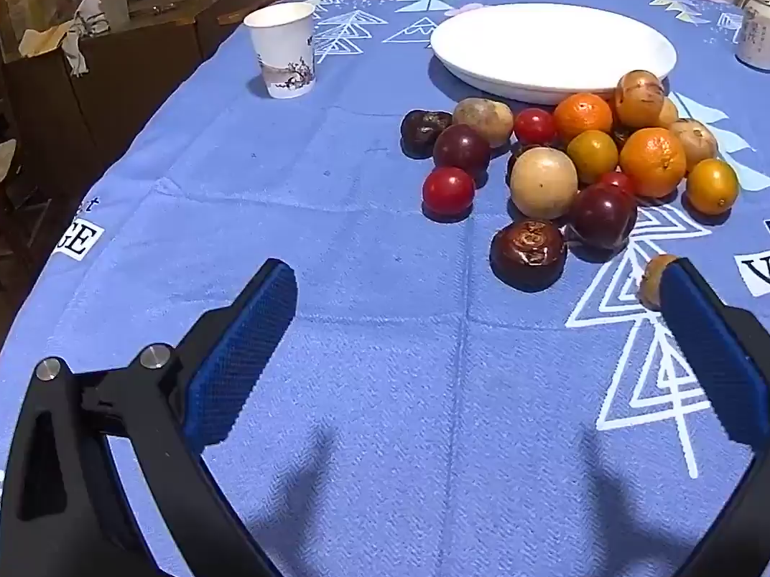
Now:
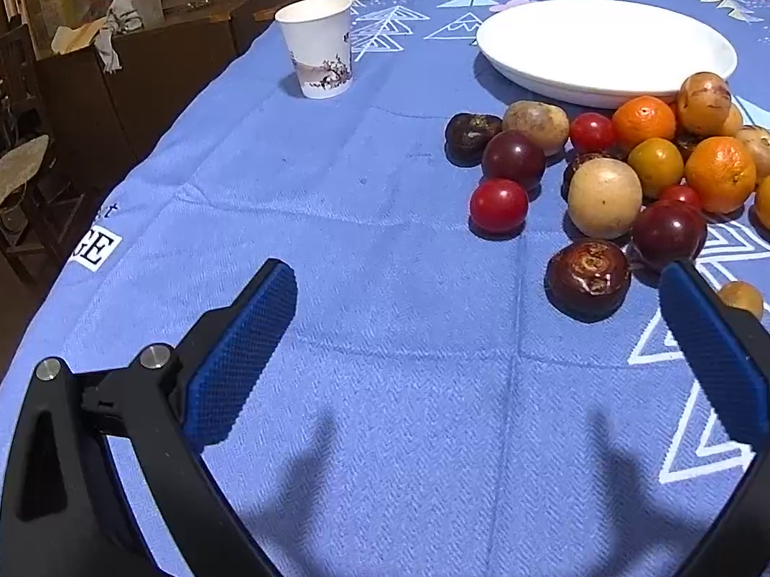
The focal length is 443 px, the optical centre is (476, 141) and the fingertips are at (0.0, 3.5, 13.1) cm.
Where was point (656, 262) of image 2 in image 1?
[591, 239]
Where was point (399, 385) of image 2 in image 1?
[362, 347]
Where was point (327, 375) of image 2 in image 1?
[300, 341]
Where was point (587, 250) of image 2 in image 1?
[526, 228]
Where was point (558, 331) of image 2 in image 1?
[503, 299]
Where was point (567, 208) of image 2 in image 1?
[510, 193]
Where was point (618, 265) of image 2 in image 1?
[554, 240]
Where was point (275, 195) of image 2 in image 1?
[246, 187]
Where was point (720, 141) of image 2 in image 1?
[651, 132]
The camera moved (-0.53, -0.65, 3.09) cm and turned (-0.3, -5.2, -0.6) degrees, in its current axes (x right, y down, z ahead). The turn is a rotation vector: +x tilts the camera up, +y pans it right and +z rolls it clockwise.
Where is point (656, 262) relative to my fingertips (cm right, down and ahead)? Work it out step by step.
Match in image 1: (591, 239)
Lens distortion: too large to triangulate
Depth by eye ≈ 20.5 cm
Right of the camera ≈ 9.1 cm
Down from the camera ≈ 6.1 cm
From the fingertips = (right, down, depth) − fingertips = (9.1, 6.1, 20.5) − (0.0, 3.5, 13.1) = (9.1, 2.6, 7.4) cm
Between the fingers? no
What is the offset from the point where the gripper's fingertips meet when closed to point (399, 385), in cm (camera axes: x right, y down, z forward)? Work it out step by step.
Match in image 1: (362, 347)
Lens distortion: too large to triangulate
Depth by eye ≈ 17.1 cm
Right of the camera ≈ -3.4 cm
Down from the camera ≈ 10.7 cm
From the fingertips = (right, down, depth) − fingertips = (-3.4, 10.7, 17.1) − (0.0, 3.5, 13.1) = (-3.4, 7.2, 4.0) cm
Between the fingers? no
